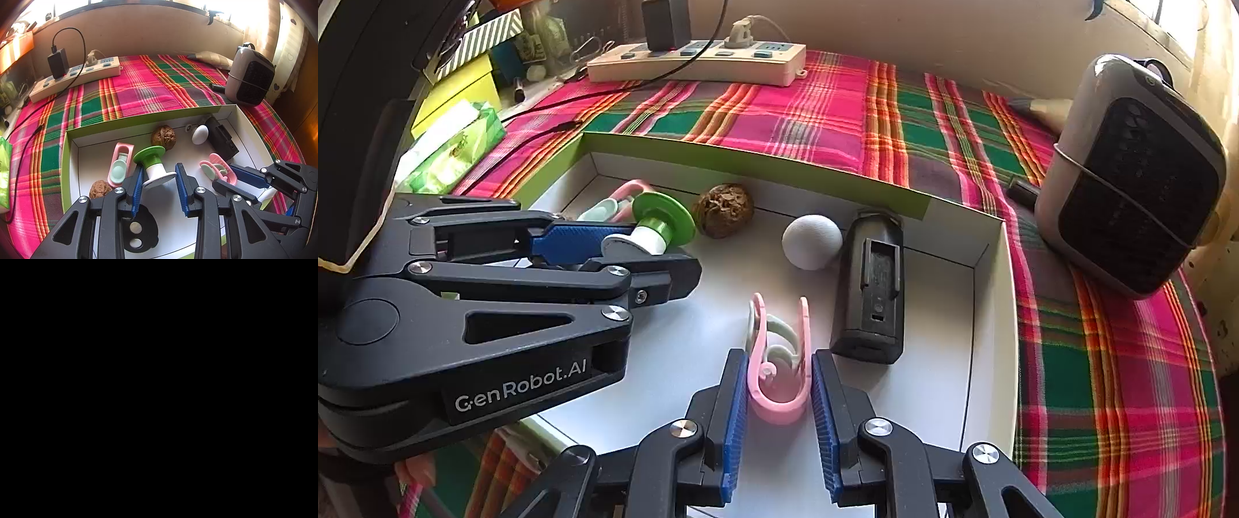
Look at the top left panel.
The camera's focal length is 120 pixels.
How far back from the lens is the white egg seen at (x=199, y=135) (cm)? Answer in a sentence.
The depth of the white egg seen at (x=199, y=135) is 13.8 centimetres.
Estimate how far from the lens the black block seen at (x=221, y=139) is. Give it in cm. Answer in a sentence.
The black block seen at (x=221, y=139) lies at roughly 13.8 centimetres from the camera.
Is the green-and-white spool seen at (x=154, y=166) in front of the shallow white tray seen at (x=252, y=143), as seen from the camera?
Yes
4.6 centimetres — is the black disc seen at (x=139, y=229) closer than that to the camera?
No
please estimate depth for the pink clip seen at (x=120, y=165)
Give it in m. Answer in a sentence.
From the viewpoint of this photo, the pink clip seen at (x=120, y=165) is 0.105 metres away.
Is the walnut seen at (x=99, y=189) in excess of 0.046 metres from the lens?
Yes
